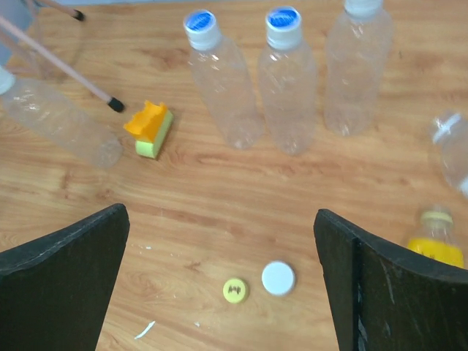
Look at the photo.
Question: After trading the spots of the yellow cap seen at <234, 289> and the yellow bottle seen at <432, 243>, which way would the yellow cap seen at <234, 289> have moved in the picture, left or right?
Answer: right

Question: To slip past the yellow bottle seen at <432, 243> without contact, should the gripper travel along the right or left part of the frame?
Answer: left

